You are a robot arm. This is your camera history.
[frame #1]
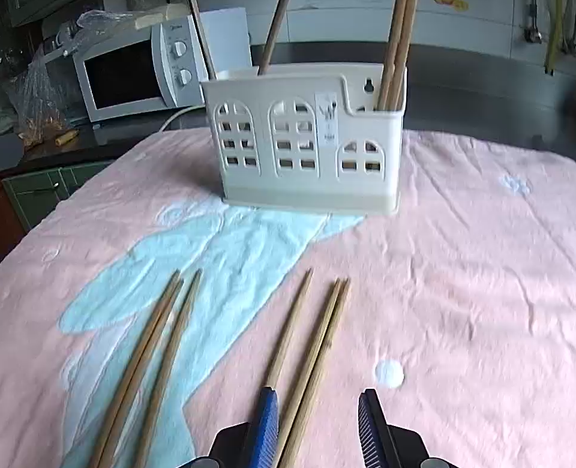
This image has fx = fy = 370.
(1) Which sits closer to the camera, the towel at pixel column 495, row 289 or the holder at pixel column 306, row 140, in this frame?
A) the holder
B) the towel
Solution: B
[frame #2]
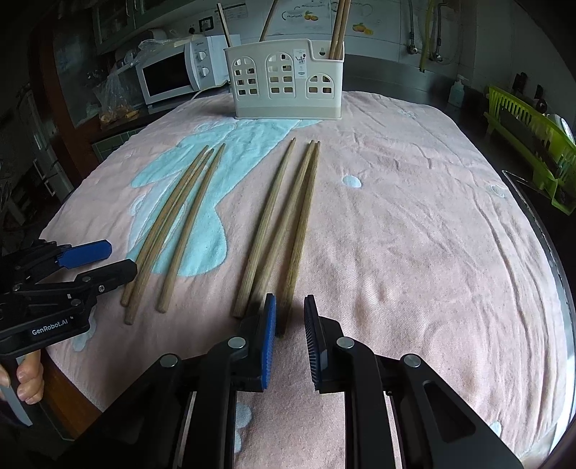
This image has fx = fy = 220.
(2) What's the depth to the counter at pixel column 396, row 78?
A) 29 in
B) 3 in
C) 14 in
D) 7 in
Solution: A
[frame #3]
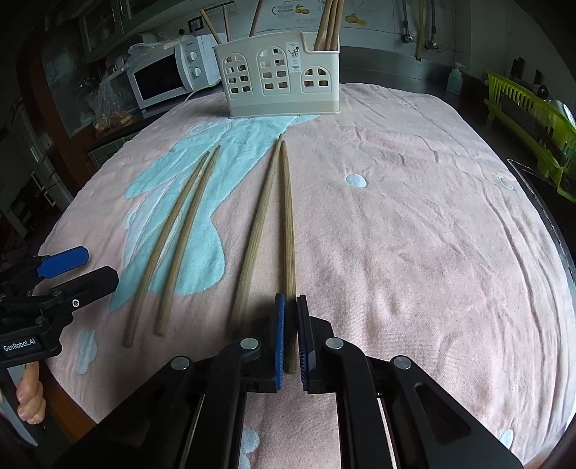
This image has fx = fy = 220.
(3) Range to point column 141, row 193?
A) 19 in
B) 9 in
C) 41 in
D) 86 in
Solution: B
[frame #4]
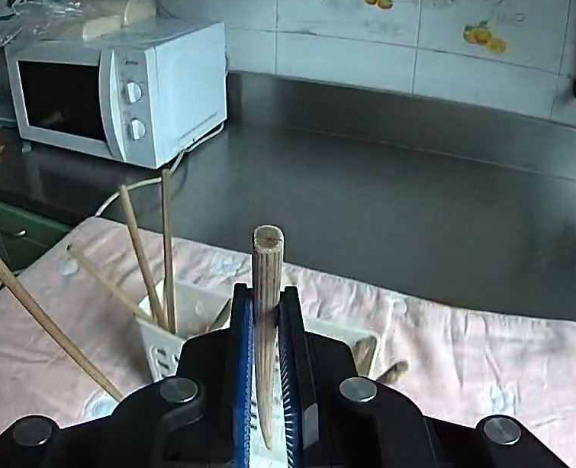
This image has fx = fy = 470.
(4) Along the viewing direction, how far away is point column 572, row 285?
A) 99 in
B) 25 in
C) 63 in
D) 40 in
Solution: B
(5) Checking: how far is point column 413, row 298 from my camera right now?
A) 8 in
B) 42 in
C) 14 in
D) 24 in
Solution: D
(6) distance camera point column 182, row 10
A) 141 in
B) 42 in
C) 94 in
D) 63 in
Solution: B
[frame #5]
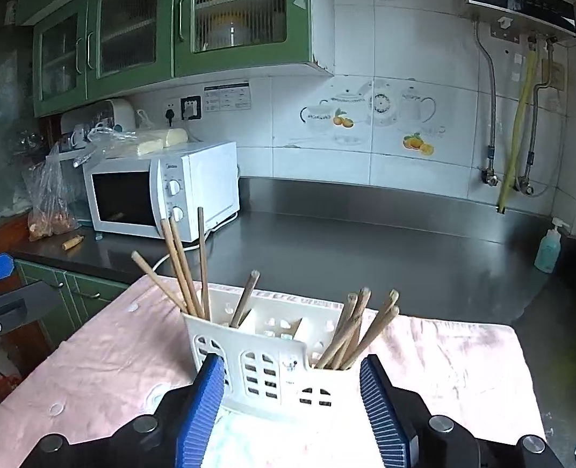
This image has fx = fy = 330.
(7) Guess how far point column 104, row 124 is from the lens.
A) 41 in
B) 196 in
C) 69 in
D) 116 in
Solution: A
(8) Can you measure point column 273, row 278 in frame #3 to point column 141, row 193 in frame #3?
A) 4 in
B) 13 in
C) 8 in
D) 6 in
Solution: C
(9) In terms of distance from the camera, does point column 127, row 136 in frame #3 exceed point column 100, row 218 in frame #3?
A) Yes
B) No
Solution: A
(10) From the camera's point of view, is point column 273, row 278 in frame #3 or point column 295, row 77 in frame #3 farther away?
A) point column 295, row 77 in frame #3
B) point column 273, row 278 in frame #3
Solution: A
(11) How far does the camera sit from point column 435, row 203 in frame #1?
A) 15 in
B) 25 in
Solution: A
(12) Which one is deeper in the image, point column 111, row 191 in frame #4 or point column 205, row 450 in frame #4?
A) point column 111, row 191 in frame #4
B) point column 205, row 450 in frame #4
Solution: A
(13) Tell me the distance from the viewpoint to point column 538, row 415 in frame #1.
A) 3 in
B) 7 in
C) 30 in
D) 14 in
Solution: B
